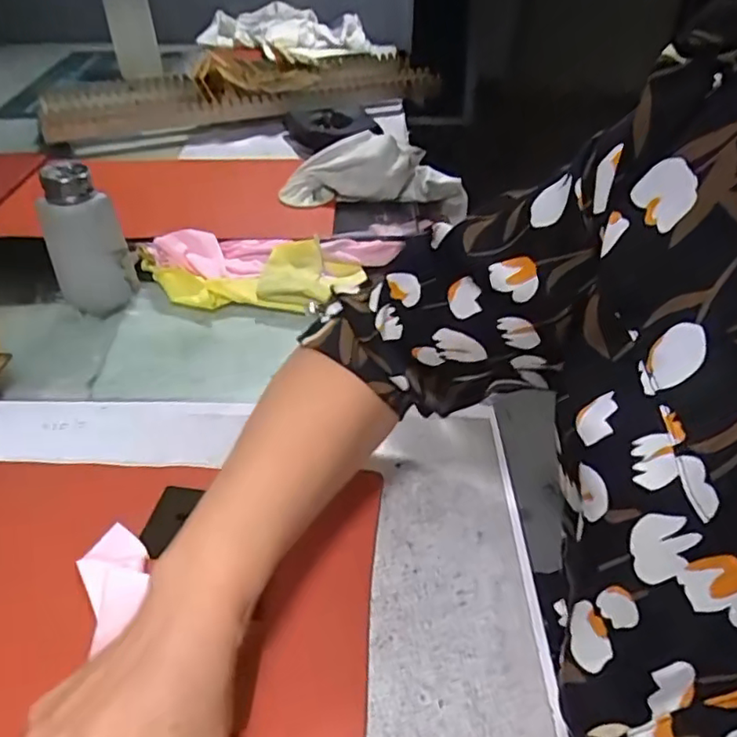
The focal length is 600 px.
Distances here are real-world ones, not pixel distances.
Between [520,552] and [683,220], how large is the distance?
0.229 meters

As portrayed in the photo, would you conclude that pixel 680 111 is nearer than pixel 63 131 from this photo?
Yes

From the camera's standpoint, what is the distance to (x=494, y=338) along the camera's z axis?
0.294 m

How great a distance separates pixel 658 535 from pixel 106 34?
4.908ft

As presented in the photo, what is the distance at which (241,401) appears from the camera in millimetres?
471

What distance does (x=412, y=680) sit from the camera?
0.304 metres

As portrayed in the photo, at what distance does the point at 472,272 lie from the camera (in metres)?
0.285

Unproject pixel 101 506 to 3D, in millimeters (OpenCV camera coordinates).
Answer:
(-168, 87, 382)

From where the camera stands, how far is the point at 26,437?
17.21 inches

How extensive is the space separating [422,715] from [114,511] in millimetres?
219

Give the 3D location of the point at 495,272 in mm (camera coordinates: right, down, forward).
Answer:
(58, -44, 274)

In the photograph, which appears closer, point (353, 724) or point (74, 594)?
point (353, 724)

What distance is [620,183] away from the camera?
0.685ft

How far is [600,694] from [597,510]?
63 mm

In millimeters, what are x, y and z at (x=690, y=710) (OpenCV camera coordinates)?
(95, 101, 178)

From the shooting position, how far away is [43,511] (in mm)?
379

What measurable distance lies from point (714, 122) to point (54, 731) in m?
0.314

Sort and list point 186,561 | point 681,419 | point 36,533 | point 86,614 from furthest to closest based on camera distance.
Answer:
point 36,533 → point 86,614 → point 186,561 → point 681,419

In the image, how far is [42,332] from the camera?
549 mm

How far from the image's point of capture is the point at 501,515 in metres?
0.381

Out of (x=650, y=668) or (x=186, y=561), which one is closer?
(x=650, y=668)

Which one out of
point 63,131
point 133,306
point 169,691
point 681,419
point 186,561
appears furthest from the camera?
point 63,131

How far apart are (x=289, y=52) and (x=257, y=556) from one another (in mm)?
1059
